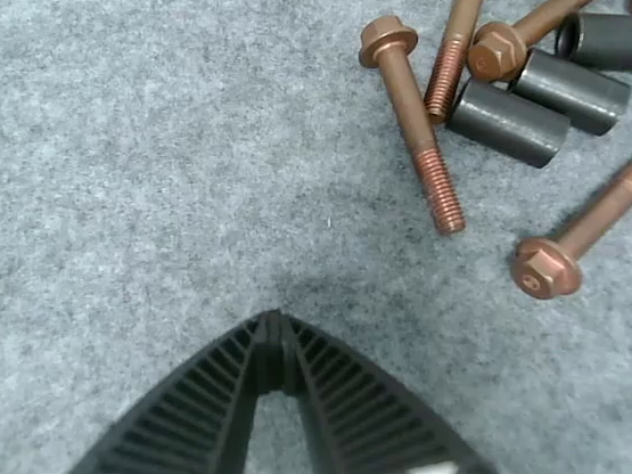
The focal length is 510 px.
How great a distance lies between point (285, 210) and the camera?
0.167 meters

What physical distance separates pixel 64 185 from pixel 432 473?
14.4 cm

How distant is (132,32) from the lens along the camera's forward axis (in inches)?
7.29

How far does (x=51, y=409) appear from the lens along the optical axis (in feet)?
0.480

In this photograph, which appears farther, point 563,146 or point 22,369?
point 563,146

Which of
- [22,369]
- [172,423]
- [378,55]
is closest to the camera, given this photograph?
[172,423]

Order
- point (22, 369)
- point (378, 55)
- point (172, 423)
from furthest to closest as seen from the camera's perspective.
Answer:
point (378, 55) → point (22, 369) → point (172, 423)

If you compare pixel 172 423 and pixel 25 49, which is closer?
pixel 172 423

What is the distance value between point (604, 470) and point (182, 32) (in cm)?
19.6

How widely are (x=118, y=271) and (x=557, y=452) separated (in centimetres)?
14.1

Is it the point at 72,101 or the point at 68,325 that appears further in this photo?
the point at 72,101

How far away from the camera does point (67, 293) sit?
0.514 ft

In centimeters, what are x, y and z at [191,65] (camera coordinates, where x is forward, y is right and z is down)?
(18.2, -4.4, -6.1)

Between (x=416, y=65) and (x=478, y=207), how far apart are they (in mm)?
57

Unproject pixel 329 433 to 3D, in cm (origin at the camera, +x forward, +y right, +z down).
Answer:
(8.6, 0.2, 3.3)

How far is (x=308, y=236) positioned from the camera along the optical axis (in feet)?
0.542

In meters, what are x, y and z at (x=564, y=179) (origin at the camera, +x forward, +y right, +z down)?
(0.174, 0.084, -0.019)

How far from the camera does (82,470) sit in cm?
8.0

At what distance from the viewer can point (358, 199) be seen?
0.556 ft

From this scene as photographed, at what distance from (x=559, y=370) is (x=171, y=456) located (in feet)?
0.399

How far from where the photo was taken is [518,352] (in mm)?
157

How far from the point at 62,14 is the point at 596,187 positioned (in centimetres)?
19.7

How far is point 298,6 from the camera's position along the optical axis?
19.1 cm
